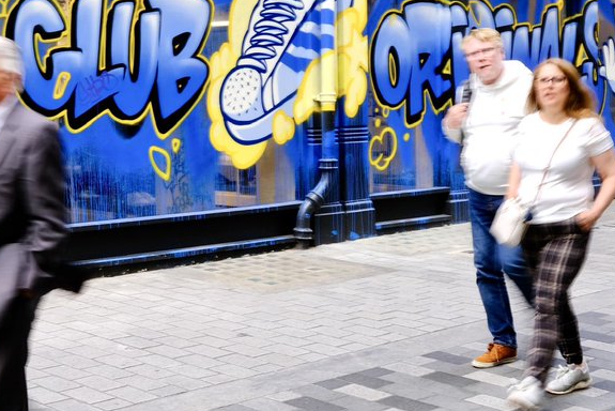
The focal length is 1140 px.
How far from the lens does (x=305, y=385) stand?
6.04m

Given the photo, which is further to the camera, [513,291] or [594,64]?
[594,64]

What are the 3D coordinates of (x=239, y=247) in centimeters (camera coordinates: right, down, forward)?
(-61, 38, 1020)

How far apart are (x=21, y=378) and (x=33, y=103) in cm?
499

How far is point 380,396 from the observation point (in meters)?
5.83

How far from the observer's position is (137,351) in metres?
6.75

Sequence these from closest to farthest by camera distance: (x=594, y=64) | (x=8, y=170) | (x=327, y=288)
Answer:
(x=8, y=170), (x=327, y=288), (x=594, y=64)

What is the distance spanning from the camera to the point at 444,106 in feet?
41.0

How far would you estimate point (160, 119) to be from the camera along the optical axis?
31.7 feet

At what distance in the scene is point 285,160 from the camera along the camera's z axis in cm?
1077

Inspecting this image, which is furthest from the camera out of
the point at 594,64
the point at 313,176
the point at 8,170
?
the point at 594,64

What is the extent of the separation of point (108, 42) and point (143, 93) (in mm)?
554

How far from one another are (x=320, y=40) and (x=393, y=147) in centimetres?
164

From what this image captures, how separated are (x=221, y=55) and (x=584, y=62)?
6.08 meters

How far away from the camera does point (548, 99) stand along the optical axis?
5584mm

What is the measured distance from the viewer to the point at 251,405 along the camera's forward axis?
224 inches

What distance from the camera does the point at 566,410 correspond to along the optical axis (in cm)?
564

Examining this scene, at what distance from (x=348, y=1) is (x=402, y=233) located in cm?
242

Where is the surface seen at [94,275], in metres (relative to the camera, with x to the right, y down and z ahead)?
(-1.72, 0.57, 9.16)

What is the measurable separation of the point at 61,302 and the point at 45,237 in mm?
4303

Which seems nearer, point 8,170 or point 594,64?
point 8,170

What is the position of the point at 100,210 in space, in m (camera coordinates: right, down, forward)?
(-1.70, 0.04, 9.26)
